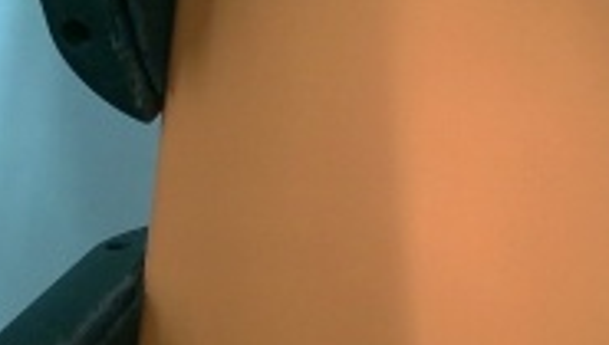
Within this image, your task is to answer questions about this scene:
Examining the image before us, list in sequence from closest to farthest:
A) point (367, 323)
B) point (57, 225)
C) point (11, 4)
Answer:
point (367, 323), point (57, 225), point (11, 4)

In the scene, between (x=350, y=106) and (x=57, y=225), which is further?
(x=57, y=225)

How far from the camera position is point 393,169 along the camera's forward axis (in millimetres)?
80

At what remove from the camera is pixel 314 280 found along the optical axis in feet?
0.25

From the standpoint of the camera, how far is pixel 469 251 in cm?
7.5

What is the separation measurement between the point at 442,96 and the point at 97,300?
4.3cm

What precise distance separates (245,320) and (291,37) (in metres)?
0.04

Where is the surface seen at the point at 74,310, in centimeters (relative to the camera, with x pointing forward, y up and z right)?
(7.3, -1.4, -2.2)

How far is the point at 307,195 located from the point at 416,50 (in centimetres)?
2.2

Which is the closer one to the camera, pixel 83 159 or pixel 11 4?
pixel 83 159

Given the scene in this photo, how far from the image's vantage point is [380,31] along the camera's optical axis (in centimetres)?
8.7

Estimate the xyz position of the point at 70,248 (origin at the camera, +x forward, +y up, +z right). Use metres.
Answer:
(0.178, -0.018, -0.055)

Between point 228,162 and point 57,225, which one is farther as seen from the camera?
point 57,225

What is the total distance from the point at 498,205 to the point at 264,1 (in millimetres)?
39

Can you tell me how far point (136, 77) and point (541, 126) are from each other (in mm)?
49

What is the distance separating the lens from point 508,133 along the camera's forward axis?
0.08 meters

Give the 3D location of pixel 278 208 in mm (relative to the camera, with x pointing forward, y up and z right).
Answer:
(81, -4, -3)

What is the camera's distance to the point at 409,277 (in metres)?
0.07

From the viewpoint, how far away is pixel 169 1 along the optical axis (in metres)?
0.09

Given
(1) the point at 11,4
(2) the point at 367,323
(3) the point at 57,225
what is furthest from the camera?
(1) the point at 11,4

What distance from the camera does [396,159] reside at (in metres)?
0.08

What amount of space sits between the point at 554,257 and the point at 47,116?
0.15 meters

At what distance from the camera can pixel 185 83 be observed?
8.9cm
